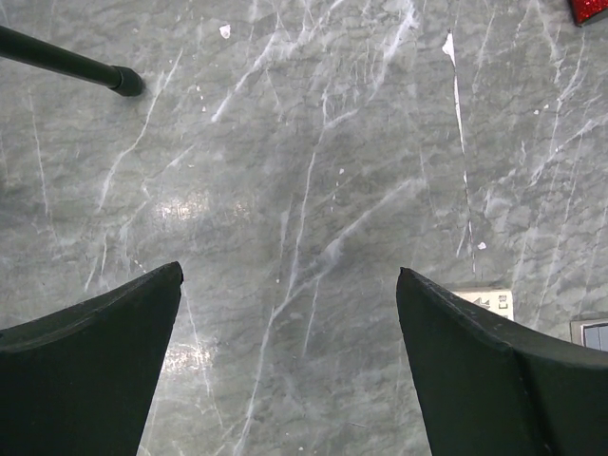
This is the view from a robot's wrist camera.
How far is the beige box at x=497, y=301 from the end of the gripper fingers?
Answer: 204 mm
